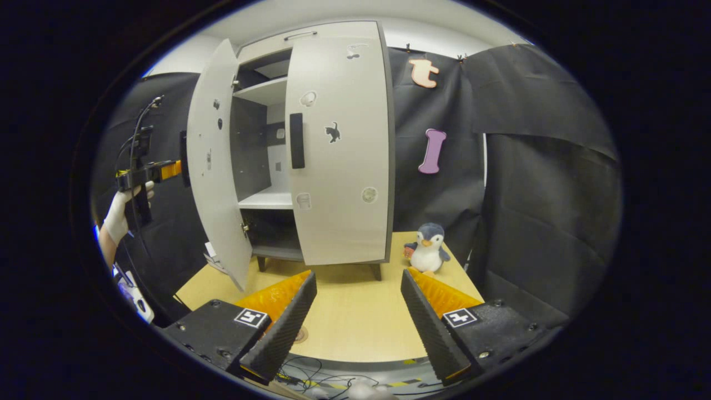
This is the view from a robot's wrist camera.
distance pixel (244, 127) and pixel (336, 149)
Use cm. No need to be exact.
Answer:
~39 centimetres.
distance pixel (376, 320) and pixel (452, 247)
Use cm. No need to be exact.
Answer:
~90 centimetres.
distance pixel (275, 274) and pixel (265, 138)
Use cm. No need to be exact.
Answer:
~64 centimetres.
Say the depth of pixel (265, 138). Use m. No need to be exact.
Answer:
~0.63 metres.
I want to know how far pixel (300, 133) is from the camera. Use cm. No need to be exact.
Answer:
~36 centimetres.
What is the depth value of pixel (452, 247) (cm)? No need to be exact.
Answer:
~108 centimetres.
